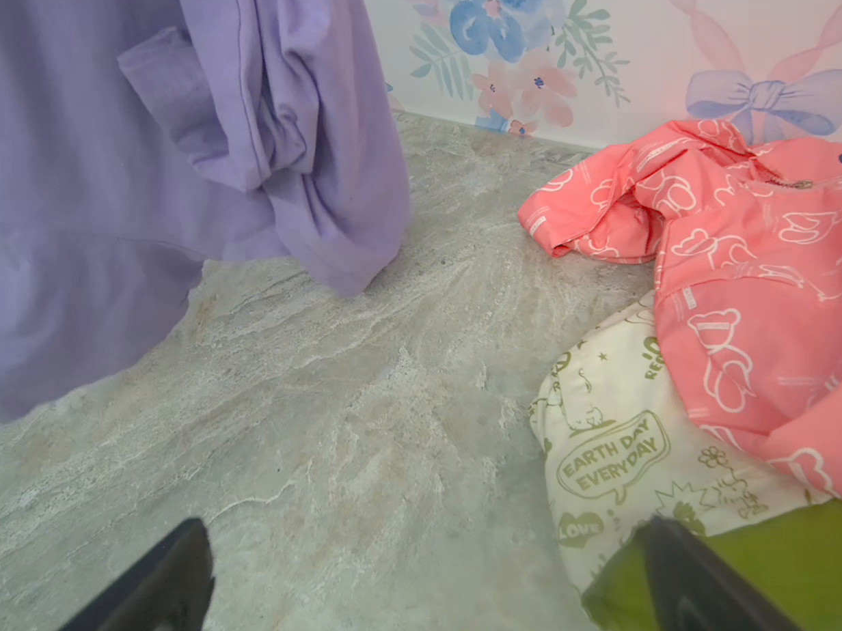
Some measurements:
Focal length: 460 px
Is the gripper going to be short of the cloth seen at (261,152) even after moving 11 cm in the direction it points?
Yes
Sideways distance, fingertips to the cloth seen at (261,152)? (in cm)
From here, 10 cm to the left.
